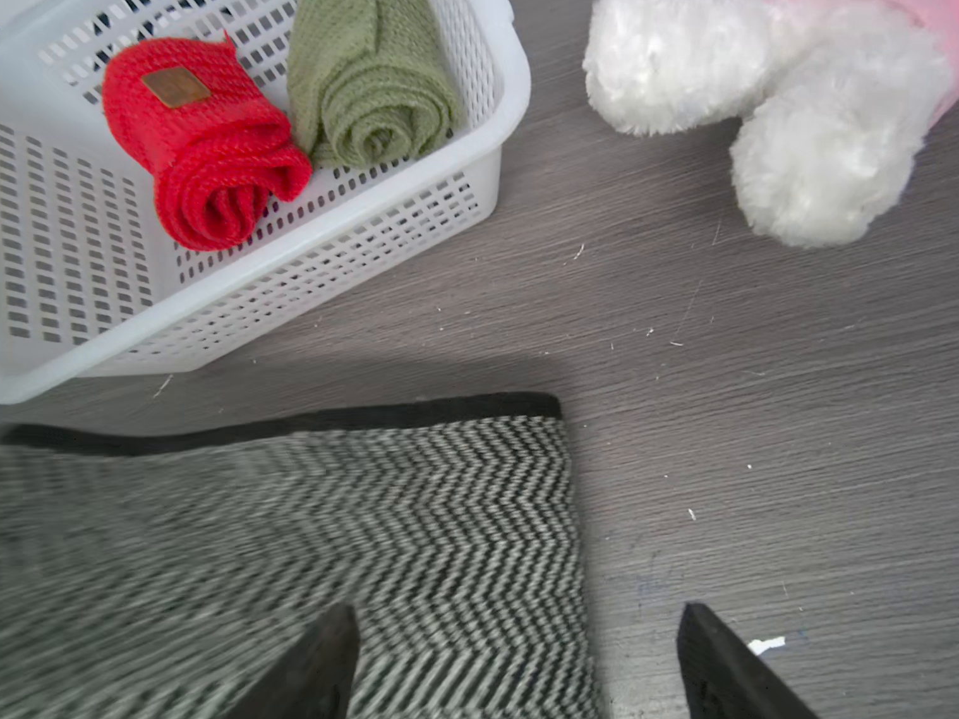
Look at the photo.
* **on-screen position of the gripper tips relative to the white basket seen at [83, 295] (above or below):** Below.
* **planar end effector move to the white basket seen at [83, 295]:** 12.2 inches to the left, then 0.3 inches up.
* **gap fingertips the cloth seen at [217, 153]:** 13.0 inches.
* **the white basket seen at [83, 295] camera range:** 11.4 inches.
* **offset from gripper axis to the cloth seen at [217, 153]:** 8.1 inches to the left, then 3.5 inches up.
